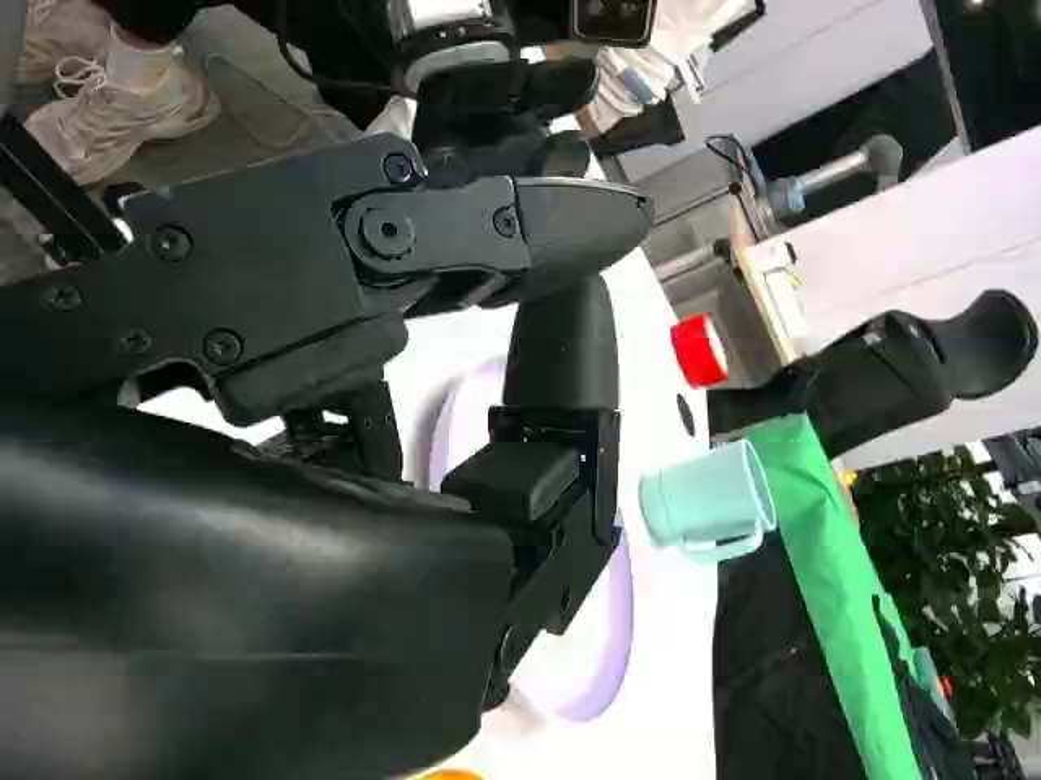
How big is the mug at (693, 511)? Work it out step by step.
Real size ≈ 11.1 cm
Edges: (648, 527), (768, 487)
Apparent size = √((768 - 648)² + (527 - 487)²) = 126 px
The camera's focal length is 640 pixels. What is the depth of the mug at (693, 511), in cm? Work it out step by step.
Distance = focal length · real size / apparent size = 640 · 11.1 / 126 = 56.4 cm
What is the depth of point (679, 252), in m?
1.947
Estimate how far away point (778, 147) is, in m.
2.193
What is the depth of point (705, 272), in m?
1.751
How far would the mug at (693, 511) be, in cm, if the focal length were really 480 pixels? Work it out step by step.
Distance = focal length · real size / apparent size = 480 · 11.1 / 126 = 42.3 cm
